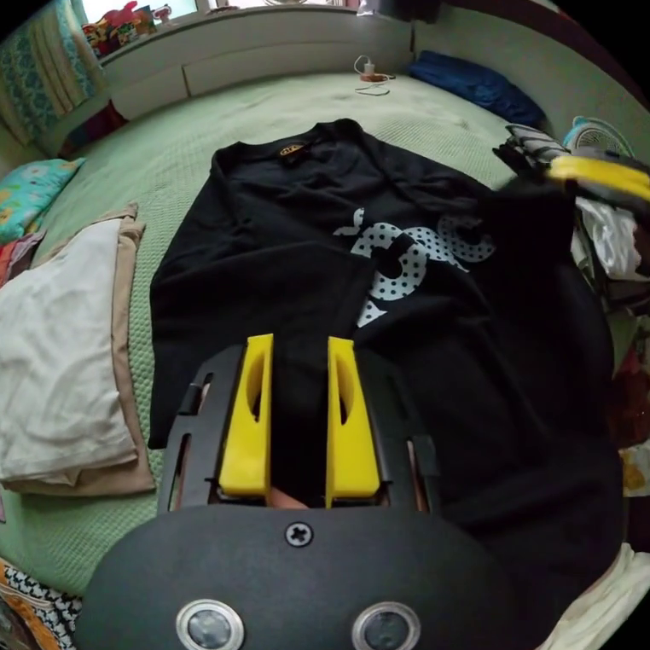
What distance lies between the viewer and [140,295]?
222 millimetres

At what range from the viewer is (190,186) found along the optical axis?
314 mm

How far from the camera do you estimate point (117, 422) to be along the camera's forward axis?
5.97 inches

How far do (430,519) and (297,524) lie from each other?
0.03 meters

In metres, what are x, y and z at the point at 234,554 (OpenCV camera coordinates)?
(-0.019, 0.050, 0.035)

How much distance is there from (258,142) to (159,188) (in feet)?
0.66

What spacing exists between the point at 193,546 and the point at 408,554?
0.05 m

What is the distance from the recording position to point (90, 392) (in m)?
0.15

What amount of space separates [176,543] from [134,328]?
0.24 m

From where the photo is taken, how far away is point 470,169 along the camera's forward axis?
0.35m

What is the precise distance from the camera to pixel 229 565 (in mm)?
32

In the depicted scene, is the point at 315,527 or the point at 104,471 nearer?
the point at 315,527

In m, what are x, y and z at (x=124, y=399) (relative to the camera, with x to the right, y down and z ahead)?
(-0.190, 0.066, 0.169)

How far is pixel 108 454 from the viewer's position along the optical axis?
0.14 meters

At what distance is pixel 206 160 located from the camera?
35.4 cm

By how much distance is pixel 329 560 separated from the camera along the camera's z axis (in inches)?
1.44

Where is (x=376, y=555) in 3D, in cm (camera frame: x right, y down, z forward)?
(1.3, 5.1, 3.8)

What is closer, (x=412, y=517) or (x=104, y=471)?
(x=412, y=517)

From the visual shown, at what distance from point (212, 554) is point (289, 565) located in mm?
18

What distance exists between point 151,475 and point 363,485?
0.712 ft
